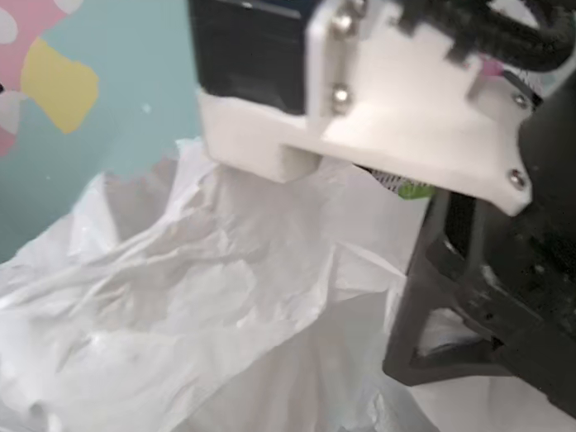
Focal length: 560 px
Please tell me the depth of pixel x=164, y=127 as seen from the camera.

About 73.2 cm

